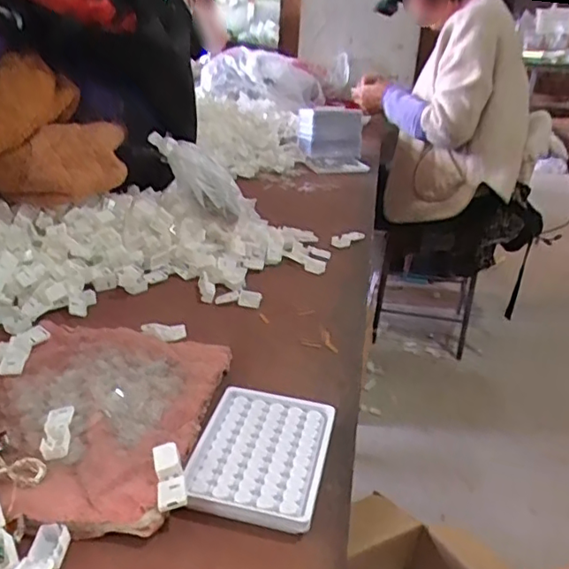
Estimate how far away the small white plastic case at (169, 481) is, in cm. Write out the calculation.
Edges: (167, 442), (173, 509)
Real span ≈ 4.7 cm
Apparent span = sqrt((173 - 167)^2 + (509 - 442)^2) = 67 px
Focal length ≈ 580 px
Depth = focal length * real span / apparent span = 580 * 4.7 / 67 = 40.7 cm
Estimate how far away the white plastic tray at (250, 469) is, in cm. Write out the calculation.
Edges: (189, 457), (319, 486)
Real span ≈ 10.3 cm
Apparent span = sqrt((319 - 189)^2 + (486 - 457)^2) = 133 px
Depth = focal length * real span / apparent span = 580 * 10.3 / 133 = 44.9 cm
